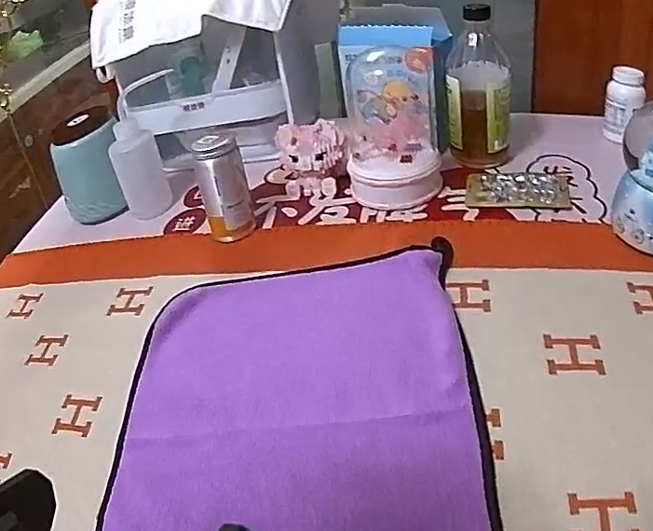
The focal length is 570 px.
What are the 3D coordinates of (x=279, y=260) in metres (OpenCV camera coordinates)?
(-0.049, -0.006, 0.593)

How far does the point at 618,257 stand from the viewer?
1.656 feet

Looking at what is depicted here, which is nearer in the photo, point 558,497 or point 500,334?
point 558,497

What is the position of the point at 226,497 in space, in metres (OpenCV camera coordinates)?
(-0.076, 0.160, 0.378)

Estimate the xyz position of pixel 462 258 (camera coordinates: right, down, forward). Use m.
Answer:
(0.130, -0.008, 0.541)

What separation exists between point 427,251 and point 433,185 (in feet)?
0.44

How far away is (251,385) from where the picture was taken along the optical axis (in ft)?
1.50

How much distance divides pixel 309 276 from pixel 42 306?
341mm

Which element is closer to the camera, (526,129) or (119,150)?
(119,150)

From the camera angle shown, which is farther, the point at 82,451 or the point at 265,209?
the point at 265,209

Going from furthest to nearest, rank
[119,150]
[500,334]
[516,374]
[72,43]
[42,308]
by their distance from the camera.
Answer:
1. [72,43]
2. [119,150]
3. [42,308]
4. [500,334]
5. [516,374]

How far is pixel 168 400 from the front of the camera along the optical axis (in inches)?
18.23

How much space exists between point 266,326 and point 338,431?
0.450 ft

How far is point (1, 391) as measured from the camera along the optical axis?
0.53 meters

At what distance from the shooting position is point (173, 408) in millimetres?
454

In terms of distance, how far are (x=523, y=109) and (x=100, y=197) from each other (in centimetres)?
63.1

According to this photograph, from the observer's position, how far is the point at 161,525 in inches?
14.55

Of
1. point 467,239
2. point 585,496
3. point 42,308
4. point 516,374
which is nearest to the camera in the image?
point 585,496

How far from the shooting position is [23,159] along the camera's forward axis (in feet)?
4.83

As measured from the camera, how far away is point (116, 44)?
2.239 ft

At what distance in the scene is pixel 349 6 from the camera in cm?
80.7

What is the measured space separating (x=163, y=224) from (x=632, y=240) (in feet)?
1.78

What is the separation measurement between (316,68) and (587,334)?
0.52m
